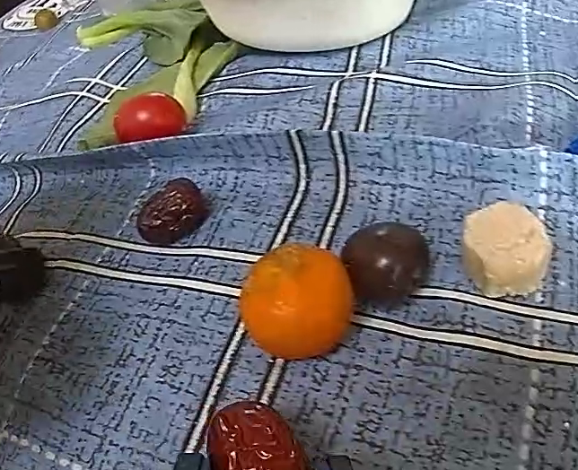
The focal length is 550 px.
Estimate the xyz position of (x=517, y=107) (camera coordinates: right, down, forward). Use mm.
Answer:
(94, -55, 210)

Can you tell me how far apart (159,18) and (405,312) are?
0.26 metres

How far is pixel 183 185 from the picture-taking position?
19.8 cm

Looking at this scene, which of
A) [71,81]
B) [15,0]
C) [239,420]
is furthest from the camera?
[15,0]

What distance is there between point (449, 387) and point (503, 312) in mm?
29

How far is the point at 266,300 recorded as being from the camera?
14.3 cm

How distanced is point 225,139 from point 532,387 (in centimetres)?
14.2

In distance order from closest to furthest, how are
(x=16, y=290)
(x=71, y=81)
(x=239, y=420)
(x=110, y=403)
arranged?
1. (x=239, y=420)
2. (x=110, y=403)
3. (x=16, y=290)
4. (x=71, y=81)

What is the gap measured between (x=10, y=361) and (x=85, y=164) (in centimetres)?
10.2

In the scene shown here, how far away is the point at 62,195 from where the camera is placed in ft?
0.81

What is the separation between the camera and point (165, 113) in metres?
0.23

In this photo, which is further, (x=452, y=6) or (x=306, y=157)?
(x=452, y=6)

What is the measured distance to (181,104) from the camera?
0.26 meters

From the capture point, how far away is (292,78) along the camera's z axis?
26.5 cm

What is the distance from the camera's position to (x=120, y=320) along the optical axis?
0.585ft

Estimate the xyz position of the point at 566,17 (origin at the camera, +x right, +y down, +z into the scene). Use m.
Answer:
(0.156, -0.128, 0.267)

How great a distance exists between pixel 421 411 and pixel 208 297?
0.258 ft

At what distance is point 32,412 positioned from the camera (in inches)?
6.25

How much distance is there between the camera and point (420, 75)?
24.5 centimetres

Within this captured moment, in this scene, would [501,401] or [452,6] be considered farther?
[452,6]

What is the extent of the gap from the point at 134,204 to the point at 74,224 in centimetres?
2.8

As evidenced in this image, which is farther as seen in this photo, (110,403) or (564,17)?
(564,17)

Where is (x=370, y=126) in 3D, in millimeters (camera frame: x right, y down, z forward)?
(34, -46, 228)
